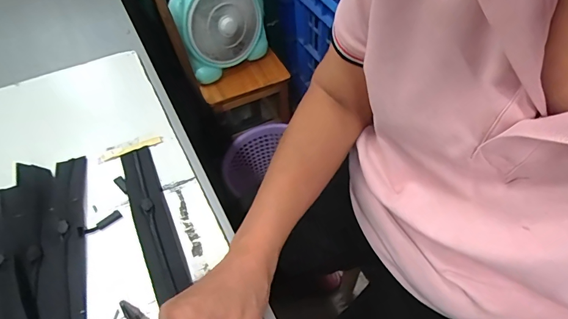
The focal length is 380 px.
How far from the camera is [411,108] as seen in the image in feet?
0.89

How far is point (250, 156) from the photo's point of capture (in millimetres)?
1069

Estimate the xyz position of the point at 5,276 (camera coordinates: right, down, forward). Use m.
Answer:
(-0.241, 0.103, 0.354)

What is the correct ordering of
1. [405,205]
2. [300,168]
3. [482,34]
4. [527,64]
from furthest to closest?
[300,168] > [405,205] > [482,34] > [527,64]

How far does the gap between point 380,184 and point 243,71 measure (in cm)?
69.6

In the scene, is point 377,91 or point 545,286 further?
point 377,91

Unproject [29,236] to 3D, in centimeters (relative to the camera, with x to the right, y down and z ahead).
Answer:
(-23.6, 7.3, 37.8)

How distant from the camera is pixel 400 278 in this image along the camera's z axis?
0.42 m

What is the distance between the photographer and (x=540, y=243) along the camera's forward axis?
221 millimetres

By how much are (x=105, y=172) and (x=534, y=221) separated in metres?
0.41

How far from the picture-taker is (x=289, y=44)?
4.047 ft

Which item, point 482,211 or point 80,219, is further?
point 80,219

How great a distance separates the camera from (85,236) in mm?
386

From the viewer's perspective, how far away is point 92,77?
55.4cm

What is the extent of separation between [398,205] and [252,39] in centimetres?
75.4

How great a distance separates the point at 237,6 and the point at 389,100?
713 millimetres

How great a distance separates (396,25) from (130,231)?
31.8cm

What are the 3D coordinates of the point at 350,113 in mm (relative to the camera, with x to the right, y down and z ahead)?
(71, -48, 394)

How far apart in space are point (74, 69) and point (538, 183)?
1.803 ft

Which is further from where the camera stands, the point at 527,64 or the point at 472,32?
the point at 472,32

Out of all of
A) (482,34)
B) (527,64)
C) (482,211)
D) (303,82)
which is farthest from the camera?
(303,82)

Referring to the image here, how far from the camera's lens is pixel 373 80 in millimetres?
288

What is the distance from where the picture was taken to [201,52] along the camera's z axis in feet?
2.97
